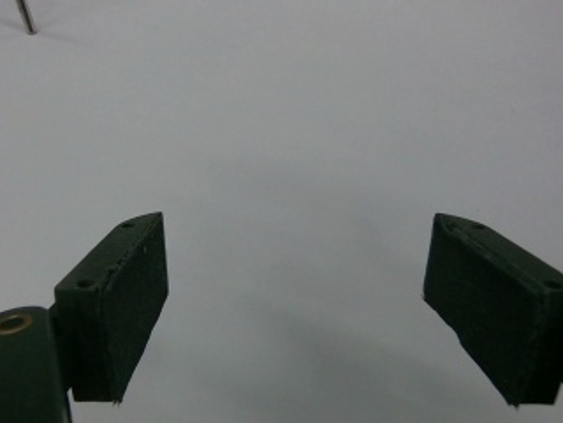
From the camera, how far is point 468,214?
0.177m

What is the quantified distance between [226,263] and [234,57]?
143mm

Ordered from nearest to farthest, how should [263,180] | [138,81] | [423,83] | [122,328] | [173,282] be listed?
1. [122,328]
2. [173,282]
3. [263,180]
4. [138,81]
5. [423,83]

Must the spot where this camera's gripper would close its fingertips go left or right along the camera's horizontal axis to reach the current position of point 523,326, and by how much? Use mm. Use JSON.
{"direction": "right", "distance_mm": 40}

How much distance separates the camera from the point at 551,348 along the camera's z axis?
0.068 metres

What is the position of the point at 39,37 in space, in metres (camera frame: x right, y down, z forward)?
(-0.149, -0.106, 0.226)

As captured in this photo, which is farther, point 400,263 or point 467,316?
point 400,263

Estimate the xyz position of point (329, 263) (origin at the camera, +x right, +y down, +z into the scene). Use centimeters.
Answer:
(1.9, 2.1, 15.3)

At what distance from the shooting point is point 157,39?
0.777ft

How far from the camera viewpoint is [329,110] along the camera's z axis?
212 mm

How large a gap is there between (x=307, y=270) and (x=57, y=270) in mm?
94

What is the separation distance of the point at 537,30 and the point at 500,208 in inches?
7.81

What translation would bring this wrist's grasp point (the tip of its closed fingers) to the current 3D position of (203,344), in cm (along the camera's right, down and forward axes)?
(-3.0, 3.9, 1.6)

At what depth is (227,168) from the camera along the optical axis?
0.584 feet

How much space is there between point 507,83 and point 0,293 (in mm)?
290

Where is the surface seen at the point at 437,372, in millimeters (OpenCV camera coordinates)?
(53, 55, 132)

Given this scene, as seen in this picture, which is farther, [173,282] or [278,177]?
[278,177]

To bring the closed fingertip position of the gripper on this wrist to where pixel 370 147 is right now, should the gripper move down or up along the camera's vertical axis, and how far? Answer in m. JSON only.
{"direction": "up", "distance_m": 0.039}

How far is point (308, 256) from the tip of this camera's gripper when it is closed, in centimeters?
4.4

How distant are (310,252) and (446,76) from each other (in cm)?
16.3

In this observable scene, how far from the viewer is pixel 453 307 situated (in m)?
0.088

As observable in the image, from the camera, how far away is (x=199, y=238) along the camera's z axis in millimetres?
154

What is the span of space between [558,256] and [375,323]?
0.299 feet

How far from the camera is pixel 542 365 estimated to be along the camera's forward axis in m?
0.069

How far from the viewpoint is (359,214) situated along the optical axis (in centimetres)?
17.0

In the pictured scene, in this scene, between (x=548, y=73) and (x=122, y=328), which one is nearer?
(x=122, y=328)

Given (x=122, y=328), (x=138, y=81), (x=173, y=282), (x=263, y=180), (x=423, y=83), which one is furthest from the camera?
(x=423, y=83)
